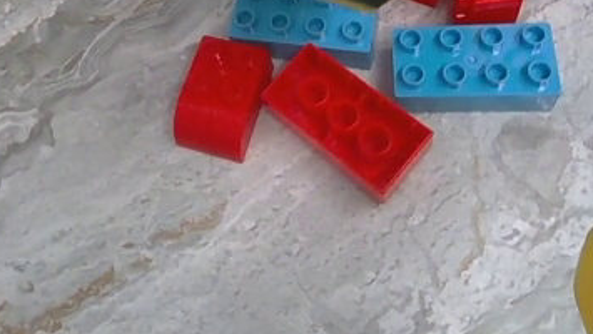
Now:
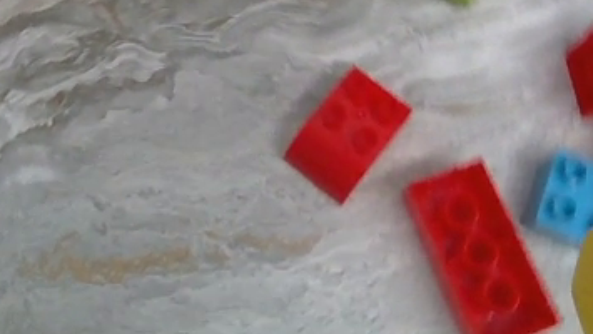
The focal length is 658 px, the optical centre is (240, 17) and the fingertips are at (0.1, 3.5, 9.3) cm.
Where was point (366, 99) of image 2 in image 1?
[223, 59]
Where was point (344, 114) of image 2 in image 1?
[209, 80]
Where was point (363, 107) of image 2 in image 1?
[223, 67]
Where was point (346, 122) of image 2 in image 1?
[213, 86]
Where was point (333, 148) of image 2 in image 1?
[209, 113]
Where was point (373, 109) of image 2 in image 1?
[232, 64]
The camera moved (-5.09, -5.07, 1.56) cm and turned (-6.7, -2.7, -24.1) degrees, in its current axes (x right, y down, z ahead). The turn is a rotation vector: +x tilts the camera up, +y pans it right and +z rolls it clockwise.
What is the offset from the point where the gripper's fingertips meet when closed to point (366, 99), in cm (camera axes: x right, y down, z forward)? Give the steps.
Match in image 1: (223, 59)
Lens distortion: small
Corrected for the turn = (223, 59) rotated by (6.7, 2.7, 24.1) degrees = (253, -20)
Disparity in y = -20 - 99 = -119 px
Pixels from centre = -20 - 17 = -37 px
Depth = (focal length × move down - pixels from centre × move ahead) / disparity = (658 × (-5.07) - (-37) × 1.56) / (-119) = (-3336.06 - (-57.72)) / (-119) = -3278.34 / (-119) = 27.5 cm
Right of the camera = (x - centre x) × depth / focal length = (366 - 240) × 27.5 / 658 = 5.3 cm
Down from the camera = (y - centre y) × depth / focal length = (99 - 17) × 27.5 / 658 = 3.4 cm
Offset = (right, down, depth) - fingertips = (5.3, 3.4, 27.5) - (0.1, 3.5, 9.3) = (5.2, -0.1, 18.2) cm
If I closed now, would that point be between the fingertips? no
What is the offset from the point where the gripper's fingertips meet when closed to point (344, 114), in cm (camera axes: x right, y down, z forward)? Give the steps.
Match in image 1: (209, 80)
Lens distortion: small
Corrected for the turn = (209, 80) rotated by (6.7, 2.7, 24.1) degrees = (232, -7)
Disparity in y = -7 - 114 = -121 px
Pixels from centre = -7 - 17 = -24 px
Depth = (focal length × move down - pixels from centre × move ahead) / disparity = (658 × (-5.07) - (-24) × 1.56) / (-121) = (-3336.06 - (-37.44)) / (-121) = -3298.62 / (-121) = 27.3 cm
Right of the camera = (x - centre x) × depth / focal length = (344 - 240) × 27.3 / 658 = 4.3 cm
Down from the camera = (y - centre y) × depth / focal length = (114 - 17) × 27.3 / 658 = 4.0 cm
Offset = (right, down, depth) - fingertips = (4.3, 4.0, 27.3) - (0.1, 3.5, 9.3) = (4.2, 0.5, 18.0) cm
If I closed now, would that point be between the fingertips? no
